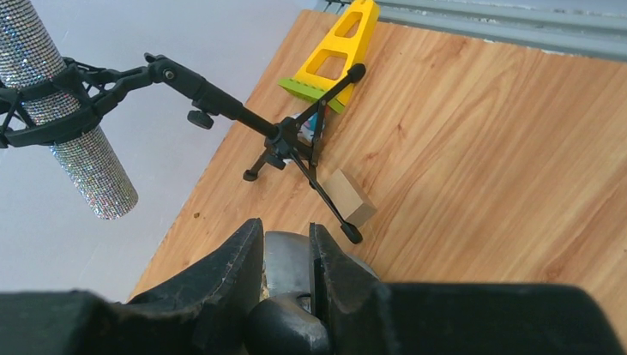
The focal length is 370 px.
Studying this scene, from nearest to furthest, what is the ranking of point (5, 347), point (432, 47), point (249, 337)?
point (5, 347), point (249, 337), point (432, 47)

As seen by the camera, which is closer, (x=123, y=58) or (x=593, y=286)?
(x=593, y=286)

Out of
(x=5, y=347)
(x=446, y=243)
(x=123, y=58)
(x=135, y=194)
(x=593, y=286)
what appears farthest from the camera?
(x=123, y=58)

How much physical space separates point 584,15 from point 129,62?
0.481m

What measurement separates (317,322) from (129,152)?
486 mm

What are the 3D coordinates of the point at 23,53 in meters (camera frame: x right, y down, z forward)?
(-0.180, -0.077, 0.221)

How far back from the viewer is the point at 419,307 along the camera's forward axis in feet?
0.109

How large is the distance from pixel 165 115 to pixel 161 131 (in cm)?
2.4

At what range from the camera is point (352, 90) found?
1.368ft

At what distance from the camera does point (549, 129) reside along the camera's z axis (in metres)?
0.271

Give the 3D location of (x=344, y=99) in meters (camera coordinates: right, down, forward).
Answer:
(0.034, -0.087, 0.413)

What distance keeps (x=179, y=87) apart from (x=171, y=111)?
23.7cm

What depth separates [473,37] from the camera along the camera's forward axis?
0.370 metres

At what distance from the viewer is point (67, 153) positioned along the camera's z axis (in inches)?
10.32

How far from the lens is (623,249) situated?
0.726 feet

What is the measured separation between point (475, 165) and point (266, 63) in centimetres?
36.2

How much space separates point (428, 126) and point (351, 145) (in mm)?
84

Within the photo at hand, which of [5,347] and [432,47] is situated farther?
[432,47]

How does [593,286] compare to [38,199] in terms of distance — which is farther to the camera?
[38,199]

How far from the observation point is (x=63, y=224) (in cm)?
48.3

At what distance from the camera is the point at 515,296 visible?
3.4 centimetres

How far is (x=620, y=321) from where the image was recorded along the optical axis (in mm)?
211

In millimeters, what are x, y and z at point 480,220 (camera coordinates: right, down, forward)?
(125, 33, 279)
